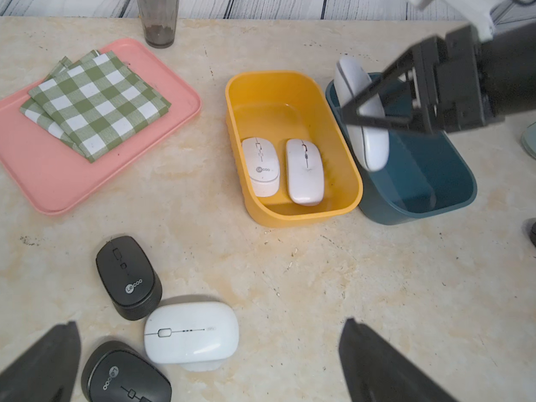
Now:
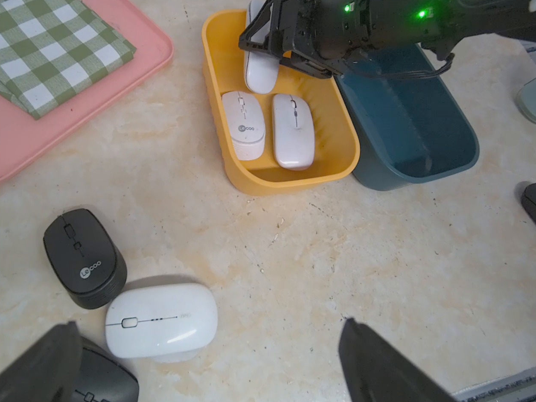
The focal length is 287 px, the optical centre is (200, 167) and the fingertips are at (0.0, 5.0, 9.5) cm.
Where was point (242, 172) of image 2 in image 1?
[259, 207]
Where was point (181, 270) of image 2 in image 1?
[208, 291]
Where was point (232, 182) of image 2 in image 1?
[251, 215]
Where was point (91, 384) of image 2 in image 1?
[133, 382]
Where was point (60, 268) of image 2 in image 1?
[109, 284]
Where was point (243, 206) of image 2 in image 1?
[261, 236]
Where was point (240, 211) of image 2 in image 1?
[258, 241]
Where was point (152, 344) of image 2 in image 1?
[183, 353]
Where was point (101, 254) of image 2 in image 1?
[142, 274]
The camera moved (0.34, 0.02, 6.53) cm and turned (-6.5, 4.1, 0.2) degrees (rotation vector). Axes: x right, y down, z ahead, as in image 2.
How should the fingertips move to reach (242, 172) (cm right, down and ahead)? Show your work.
Match in image 1: (259, 207)
Lens distortion: small
Corrected for the turn = (259, 207) rotated by (6.5, -4.1, -0.2) degrees = (237, 174)
Disparity in x = 237 - 242 = -5 px, too small to triangulate
Estimated depth ≈ 29.5 cm
Right of the camera = (x - centre x) × depth / focal length = (242 - 200) × 29.5 / 287 = 4.3 cm
Down from the camera = (y - centre y) × depth / focal length = (172 - 167) × 29.5 / 287 = 0.5 cm
Offset = (right, down, depth) - fingertips = (4.3, 0.5, 29.5) - (0.0, 5.0, 9.5) = (4.3, -4.5, 20.0) cm
Between the fingers? no
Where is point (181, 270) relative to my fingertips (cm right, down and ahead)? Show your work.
Match in image 1: (208, 291)
Lens distortion: small, but non-square pixels can throw off triangulation
Estimated depth ≈ 31.0 cm
Right of the camera ≈ -2.0 cm
Down from the camera ≈ 10.5 cm
Offset = (right, down, depth) - fingertips = (-2.0, 10.5, 31.0) - (0.0, 5.0, 9.5) = (-2.0, 5.5, 21.5) cm
Between the fingers? no
